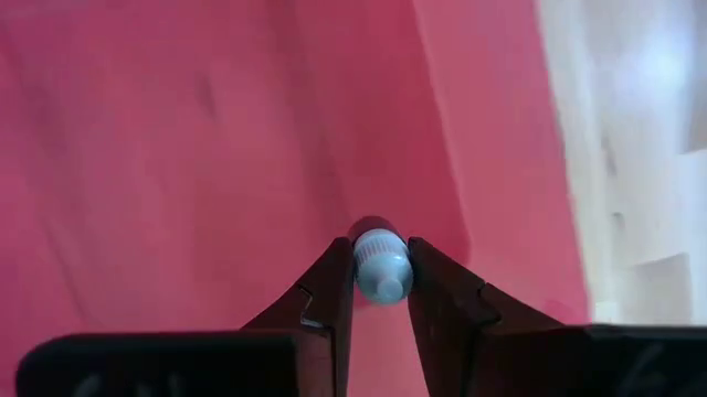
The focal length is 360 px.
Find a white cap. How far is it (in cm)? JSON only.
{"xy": [383, 269], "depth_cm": 9.2}
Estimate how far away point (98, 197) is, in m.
0.157
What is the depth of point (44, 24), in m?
0.145
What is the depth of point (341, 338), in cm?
7.1
